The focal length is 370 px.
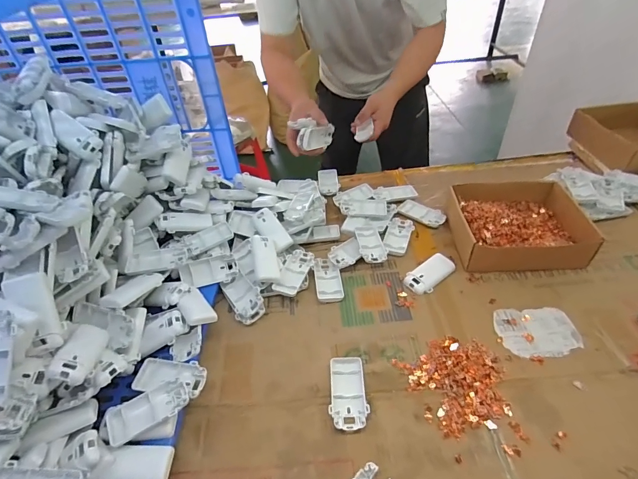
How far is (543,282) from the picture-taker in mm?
614

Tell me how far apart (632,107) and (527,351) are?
0.685 m

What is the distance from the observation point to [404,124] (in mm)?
1328

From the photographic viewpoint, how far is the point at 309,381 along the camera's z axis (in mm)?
523

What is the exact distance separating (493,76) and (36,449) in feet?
9.162

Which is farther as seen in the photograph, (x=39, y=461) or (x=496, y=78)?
(x=496, y=78)

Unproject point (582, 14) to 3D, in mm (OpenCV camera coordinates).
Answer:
(805, -687, 1120)

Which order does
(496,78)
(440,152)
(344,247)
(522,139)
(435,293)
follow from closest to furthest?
1. (435,293)
2. (344,247)
3. (522,139)
4. (440,152)
5. (496,78)

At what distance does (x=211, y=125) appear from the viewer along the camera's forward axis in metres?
0.697

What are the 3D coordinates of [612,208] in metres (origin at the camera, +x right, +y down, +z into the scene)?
(0.552, -0.057, 0.689)

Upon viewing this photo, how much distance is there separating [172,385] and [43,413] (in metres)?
0.148

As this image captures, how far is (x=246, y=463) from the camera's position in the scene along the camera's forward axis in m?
0.458

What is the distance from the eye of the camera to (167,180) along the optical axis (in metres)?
0.652

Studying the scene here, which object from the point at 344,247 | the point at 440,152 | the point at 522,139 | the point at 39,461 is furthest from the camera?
the point at 440,152

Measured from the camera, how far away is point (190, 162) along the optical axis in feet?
2.207

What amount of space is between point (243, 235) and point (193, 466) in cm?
37.8

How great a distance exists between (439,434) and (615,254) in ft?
1.510

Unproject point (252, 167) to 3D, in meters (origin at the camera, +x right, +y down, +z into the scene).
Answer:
(-0.310, -0.337, 1.706)

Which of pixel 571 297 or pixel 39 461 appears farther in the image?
pixel 571 297

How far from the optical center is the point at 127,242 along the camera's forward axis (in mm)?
604

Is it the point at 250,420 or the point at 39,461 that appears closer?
the point at 39,461

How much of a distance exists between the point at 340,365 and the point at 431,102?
7.446ft

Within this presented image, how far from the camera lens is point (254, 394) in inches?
20.19
